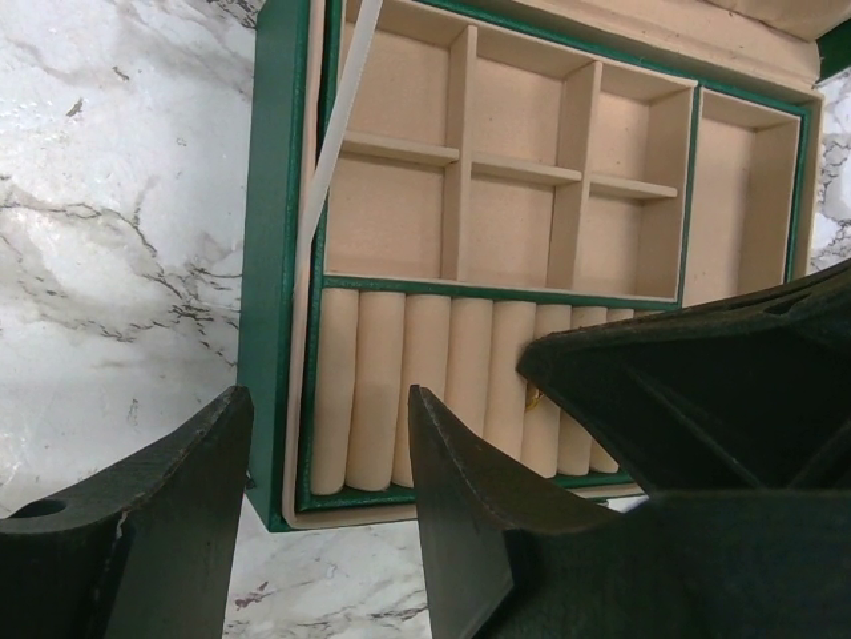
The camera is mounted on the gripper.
Is the box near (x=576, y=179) beyond where the jaws end up after a 0.2 m advance along their pointing direction? no
Quick one: is the box leftward of the tool tip? no
